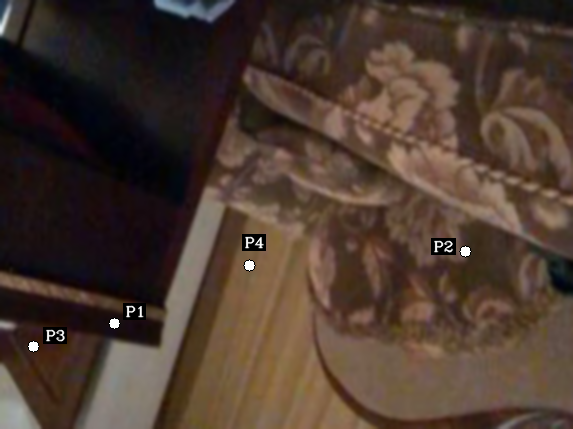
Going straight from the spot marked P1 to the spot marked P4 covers 2.61 m.
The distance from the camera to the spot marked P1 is 0.68 m.
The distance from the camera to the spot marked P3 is 2.83 m.
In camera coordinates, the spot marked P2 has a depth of 1.38 m.
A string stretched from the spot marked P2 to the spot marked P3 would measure 2.50 m.
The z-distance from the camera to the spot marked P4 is 3.29 m.
